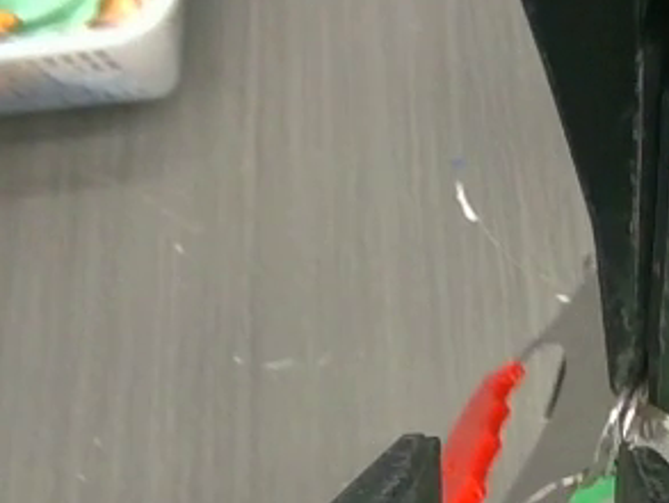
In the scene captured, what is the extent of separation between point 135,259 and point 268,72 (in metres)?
0.154

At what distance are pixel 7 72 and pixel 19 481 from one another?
0.789 ft

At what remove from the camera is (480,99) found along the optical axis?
645 mm

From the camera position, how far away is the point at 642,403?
0.164 m

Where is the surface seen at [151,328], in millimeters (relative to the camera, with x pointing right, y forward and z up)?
(-105, 623, -47)

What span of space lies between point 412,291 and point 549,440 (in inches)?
15.89

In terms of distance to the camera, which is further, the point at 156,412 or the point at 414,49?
the point at 414,49

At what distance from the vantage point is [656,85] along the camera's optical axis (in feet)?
0.430

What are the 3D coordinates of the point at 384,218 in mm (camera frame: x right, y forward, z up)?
(33, 620, 20)

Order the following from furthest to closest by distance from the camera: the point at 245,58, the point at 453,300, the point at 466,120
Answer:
1. the point at 245,58
2. the point at 466,120
3. the point at 453,300

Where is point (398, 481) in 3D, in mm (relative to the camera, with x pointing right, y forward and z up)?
(8, 124, -29)

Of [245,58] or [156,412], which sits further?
[245,58]

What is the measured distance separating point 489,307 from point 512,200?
0.073 m

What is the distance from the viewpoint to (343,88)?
2.211 ft

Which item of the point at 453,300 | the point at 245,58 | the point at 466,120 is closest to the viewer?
the point at 453,300

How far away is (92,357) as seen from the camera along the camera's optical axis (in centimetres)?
62.2

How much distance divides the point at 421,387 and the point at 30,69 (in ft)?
0.987

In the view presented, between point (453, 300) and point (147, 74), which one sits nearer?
point (453, 300)

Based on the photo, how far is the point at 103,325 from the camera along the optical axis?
631 millimetres

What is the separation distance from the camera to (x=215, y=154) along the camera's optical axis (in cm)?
67.2

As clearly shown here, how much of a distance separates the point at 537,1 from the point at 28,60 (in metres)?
0.519

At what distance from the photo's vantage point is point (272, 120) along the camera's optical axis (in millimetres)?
673

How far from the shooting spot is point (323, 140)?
2.160 feet
